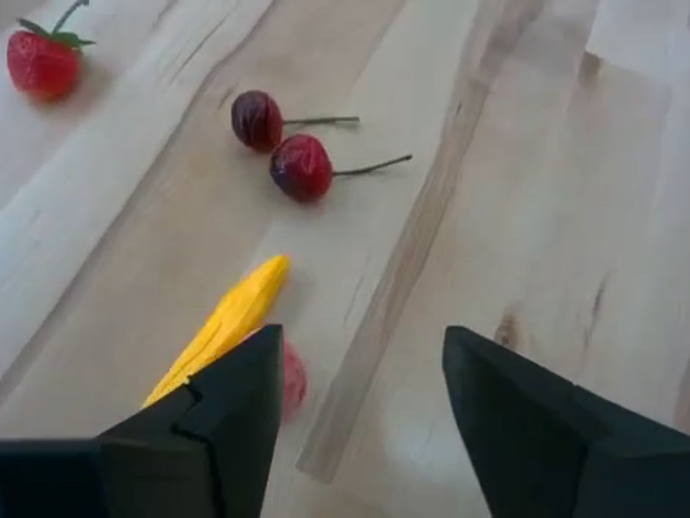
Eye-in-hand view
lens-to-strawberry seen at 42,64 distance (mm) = 169
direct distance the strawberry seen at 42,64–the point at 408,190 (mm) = 147
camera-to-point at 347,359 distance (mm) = 153
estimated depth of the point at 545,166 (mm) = 196
